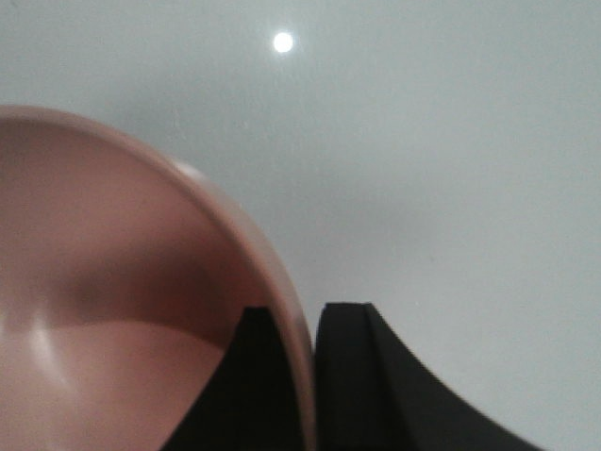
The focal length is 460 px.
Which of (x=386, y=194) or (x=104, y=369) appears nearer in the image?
(x=104, y=369)

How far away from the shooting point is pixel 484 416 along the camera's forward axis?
0.072m

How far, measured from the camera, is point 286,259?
0.244 meters

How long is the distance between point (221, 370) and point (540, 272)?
8.23 inches

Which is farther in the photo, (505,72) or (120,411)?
(505,72)

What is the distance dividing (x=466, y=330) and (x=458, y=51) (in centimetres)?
15.5

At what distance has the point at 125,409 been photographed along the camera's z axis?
14.9 cm

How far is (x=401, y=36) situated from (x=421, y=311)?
0.513 ft

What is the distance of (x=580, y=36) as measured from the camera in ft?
0.869

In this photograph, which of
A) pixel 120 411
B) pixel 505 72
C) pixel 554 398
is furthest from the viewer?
pixel 505 72

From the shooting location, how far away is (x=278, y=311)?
0.670 ft

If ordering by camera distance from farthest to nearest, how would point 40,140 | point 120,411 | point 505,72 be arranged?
point 505,72
point 120,411
point 40,140

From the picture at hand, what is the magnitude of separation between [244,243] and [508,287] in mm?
137

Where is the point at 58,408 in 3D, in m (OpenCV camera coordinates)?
(-0.075, 0.057, 0.148)

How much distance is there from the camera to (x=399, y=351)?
0.091 m

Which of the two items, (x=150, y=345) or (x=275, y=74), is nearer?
(x=150, y=345)

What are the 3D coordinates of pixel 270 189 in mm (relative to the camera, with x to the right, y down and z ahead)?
(-16, -19, 248)

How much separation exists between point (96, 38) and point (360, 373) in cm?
26.5

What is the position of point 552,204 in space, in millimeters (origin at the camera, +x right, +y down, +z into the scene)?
(134, -11, 249)

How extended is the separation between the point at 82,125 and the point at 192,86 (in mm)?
63

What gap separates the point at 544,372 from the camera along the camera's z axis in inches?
9.29

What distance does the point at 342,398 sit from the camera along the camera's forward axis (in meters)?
0.082

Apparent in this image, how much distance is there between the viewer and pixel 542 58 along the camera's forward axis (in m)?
0.263
